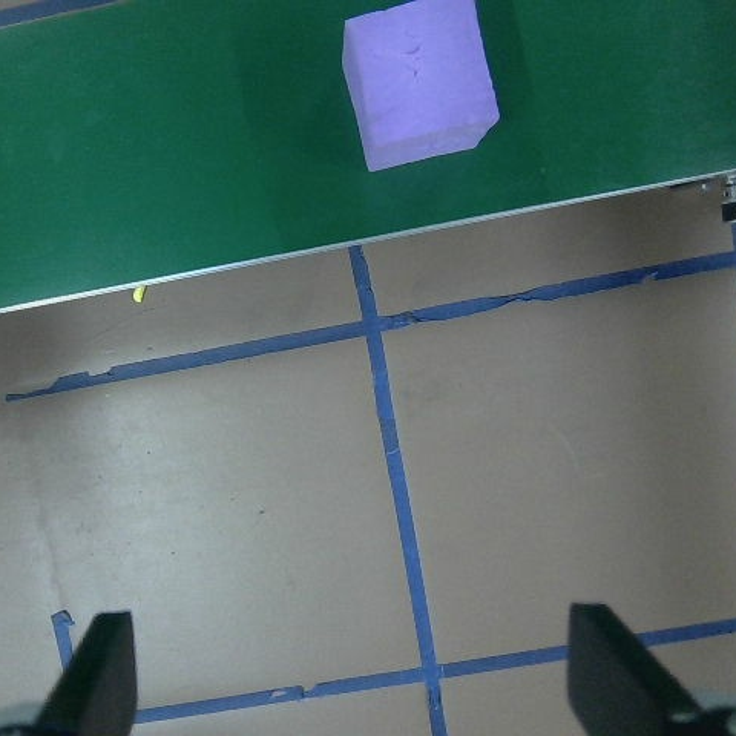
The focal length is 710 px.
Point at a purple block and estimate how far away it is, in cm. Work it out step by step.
Pixel: (420, 85)
Edge pixels: (350, 96), (486, 64)
Apparent size = sqrt((486 - 350)**2 + (96 - 64)**2) = 140 px
Real size ~ 6.6 cm
Distance = focal length * real size / apparent size = 710 * 6.6 / 140 = 33.5 cm
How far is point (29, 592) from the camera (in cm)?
49.8
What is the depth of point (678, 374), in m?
0.464
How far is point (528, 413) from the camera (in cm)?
47.0
